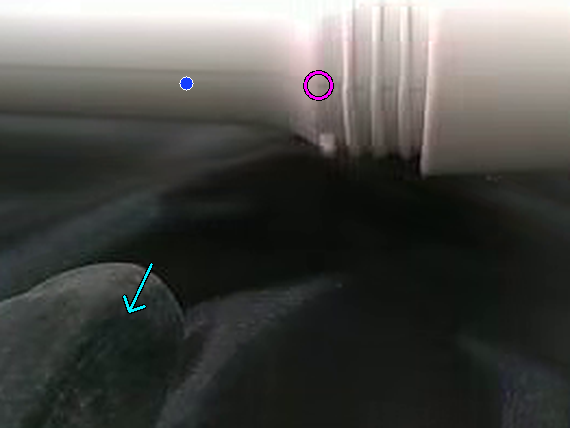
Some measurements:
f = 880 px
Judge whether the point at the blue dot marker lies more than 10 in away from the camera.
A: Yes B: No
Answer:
B
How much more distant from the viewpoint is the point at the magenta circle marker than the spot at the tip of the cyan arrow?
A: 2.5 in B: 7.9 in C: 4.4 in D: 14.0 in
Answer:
A
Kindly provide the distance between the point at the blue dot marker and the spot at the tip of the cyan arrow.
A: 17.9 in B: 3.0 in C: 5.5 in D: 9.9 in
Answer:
B
